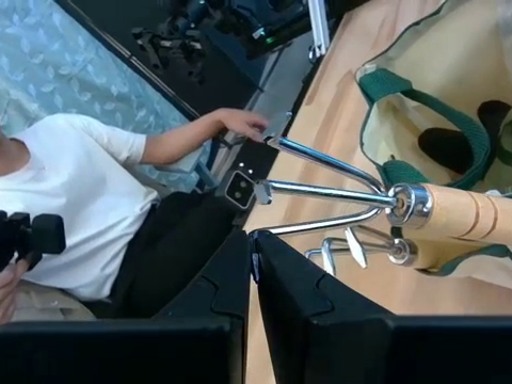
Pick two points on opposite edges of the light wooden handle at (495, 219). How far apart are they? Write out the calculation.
Actual size ≈ 1.7 cm
Opposite edges: (492, 242), (499, 196)
Size in pixels = sqrt((499 - 492)^2 + (242 - 196)^2) = 47 px
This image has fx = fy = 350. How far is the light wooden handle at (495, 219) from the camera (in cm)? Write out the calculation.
Distance from the camera = focal length * actual size / size in pixels = 350 * 1.7 / 47 = 12.7 cm
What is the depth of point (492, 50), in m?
0.247
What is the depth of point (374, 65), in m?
0.248
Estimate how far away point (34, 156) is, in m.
0.861
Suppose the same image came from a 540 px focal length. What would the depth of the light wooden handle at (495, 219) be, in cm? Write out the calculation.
Distance from the camera = focal length * actual size / size in pixels = 540 * 1.7 / 47 = 19.5 cm
